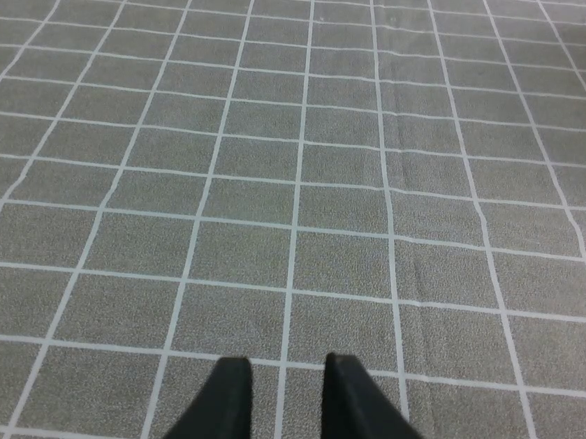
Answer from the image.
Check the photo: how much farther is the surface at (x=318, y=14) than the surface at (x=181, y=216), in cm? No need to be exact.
Approx. 20cm
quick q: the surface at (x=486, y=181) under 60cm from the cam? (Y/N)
Y
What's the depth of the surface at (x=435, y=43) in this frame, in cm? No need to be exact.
Approx. 51cm
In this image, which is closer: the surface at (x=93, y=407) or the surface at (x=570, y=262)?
The surface at (x=93, y=407)
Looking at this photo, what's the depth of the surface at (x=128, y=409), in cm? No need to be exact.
Approx. 24cm
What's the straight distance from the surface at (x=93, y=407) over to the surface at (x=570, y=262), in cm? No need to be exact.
Approx. 24cm
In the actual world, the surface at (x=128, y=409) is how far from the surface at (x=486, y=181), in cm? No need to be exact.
Approx. 24cm
